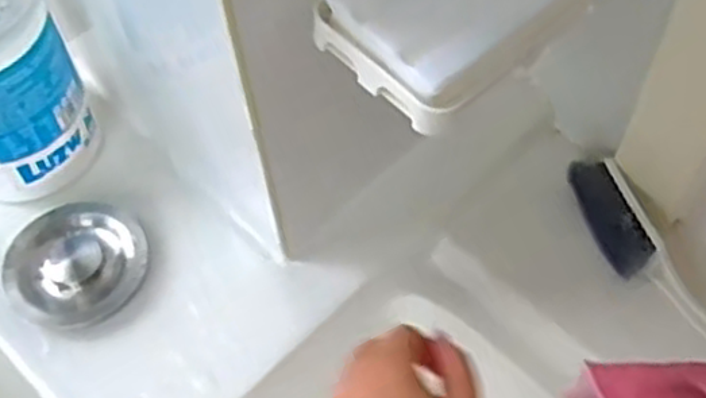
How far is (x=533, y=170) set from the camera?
63.0 centimetres

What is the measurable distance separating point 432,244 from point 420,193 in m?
0.04

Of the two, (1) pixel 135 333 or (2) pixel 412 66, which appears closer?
(2) pixel 412 66

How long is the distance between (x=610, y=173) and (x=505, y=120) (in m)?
0.09

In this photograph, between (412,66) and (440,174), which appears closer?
(412,66)

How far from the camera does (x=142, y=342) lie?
0.55 metres

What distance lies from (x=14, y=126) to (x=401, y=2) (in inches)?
10.70

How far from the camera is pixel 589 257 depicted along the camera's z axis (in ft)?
2.07

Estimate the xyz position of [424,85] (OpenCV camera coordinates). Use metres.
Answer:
(0.030, -0.047, 0.354)

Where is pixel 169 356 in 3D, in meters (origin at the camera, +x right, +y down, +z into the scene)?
(-0.109, 0.095, 0.539)

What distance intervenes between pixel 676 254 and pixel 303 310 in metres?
0.26

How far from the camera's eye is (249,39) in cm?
54.0

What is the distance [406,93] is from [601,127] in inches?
12.56

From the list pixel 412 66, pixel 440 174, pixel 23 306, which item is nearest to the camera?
pixel 412 66

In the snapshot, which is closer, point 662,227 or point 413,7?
point 413,7

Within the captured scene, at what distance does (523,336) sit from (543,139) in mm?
150

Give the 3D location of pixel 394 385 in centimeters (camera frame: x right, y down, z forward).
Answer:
(2.1, 9.1, 42.6)

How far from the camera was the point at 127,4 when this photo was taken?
0.55 meters

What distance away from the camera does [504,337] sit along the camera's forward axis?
1.901 ft

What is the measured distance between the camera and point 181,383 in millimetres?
528

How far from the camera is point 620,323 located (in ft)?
2.03

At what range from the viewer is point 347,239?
57.7cm

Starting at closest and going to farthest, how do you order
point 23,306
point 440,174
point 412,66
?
point 412,66
point 23,306
point 440,174
